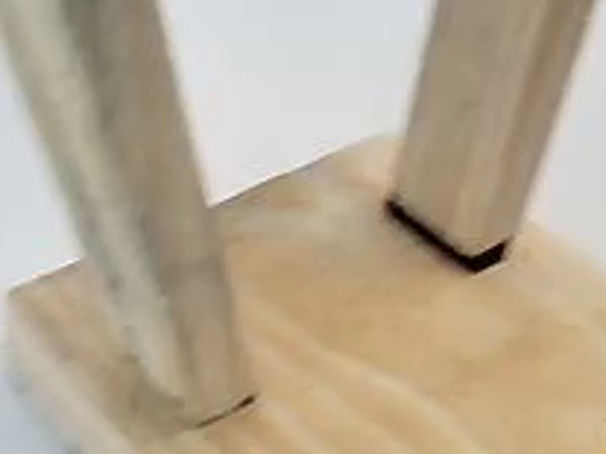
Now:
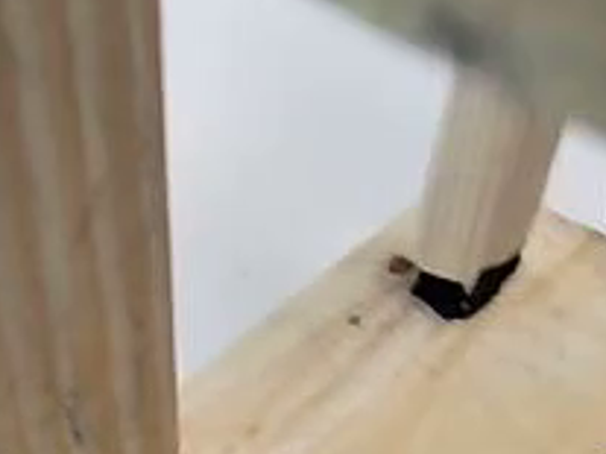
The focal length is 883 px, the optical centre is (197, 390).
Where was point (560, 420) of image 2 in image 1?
out of view
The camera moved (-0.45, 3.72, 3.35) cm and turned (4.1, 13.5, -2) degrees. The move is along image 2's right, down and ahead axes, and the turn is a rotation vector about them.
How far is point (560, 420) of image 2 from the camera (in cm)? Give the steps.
In image 1: out of view, so can't triangulate
Estimated depth ≈ 18.3 cm
